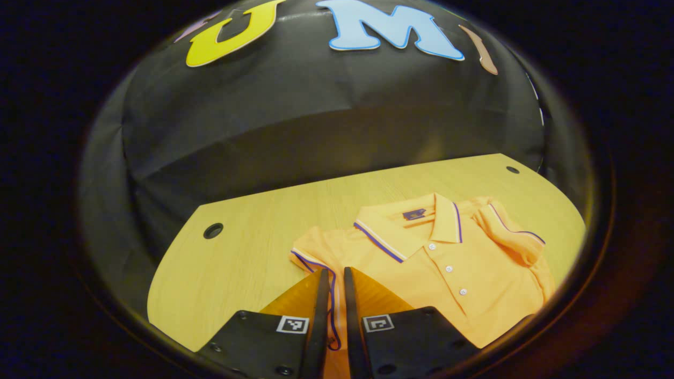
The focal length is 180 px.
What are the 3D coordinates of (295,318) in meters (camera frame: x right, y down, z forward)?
(-0.021, 0.074, 0.061)

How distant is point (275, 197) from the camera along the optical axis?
36.8 cm

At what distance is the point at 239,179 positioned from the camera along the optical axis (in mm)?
408

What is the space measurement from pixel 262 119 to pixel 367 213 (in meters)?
0.316

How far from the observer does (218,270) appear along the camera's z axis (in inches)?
7.51

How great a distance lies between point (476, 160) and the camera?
41.3cm

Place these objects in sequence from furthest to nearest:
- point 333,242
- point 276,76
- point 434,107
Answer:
point 434,107
point 276,76
point 333,242

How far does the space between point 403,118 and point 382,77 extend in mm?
123

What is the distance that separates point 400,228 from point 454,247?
84 millimetres

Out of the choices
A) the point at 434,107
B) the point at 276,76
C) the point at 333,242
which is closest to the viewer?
the point at 333,242

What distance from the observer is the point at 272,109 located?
12.73 inches

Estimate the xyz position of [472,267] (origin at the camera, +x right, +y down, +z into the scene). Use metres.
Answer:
(0.172, 0.108, 0.143)

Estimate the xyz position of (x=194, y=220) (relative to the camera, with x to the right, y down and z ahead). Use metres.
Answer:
(-0.371, 0.088, 0.324)

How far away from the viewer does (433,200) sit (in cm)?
26.4

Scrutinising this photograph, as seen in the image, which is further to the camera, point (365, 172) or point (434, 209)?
point (365, 172)

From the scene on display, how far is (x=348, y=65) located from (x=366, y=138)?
20.3 centimetres

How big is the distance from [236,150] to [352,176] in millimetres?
298

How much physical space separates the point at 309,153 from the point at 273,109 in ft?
0.477

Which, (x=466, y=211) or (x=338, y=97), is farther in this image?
(x=338, y=97)

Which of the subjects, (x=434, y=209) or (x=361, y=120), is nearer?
(x=434, y=209)

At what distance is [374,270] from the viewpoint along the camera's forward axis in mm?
176

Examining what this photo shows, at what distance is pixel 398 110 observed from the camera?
34.7cm

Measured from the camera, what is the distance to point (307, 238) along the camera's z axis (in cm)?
21.9
